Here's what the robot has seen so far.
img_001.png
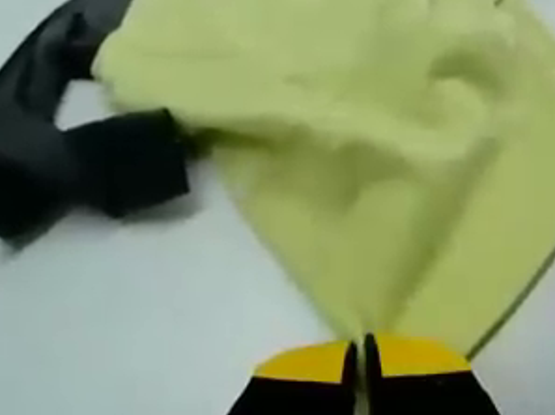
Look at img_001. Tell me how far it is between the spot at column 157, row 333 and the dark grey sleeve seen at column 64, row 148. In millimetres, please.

approx. 91 mm

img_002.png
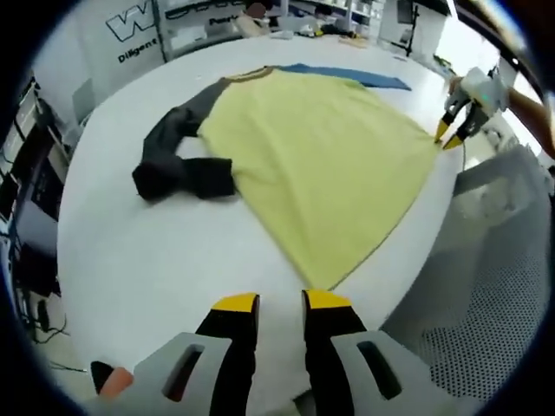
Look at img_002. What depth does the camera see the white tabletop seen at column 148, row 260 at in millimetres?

approx. 150 mm

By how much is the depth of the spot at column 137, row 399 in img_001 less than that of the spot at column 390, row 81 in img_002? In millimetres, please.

269 mm

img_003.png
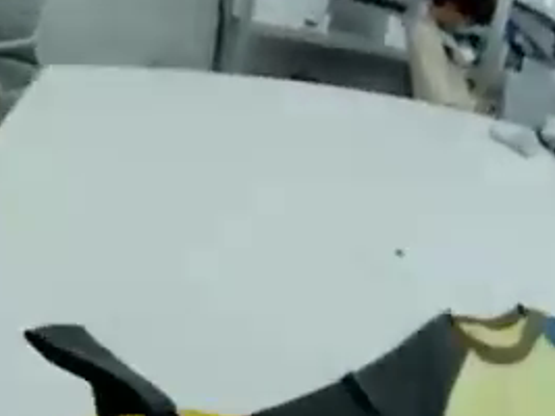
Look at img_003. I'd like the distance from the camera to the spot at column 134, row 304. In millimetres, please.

approx. 326 mm

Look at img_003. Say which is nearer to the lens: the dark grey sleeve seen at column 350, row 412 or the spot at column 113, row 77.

the dark grey sleeve seen at column 350, row 412

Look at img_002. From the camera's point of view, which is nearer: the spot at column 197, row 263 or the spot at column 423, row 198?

the spot at column 197, row 263

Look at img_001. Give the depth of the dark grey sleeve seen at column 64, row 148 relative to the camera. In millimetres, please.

approx. 164 mm

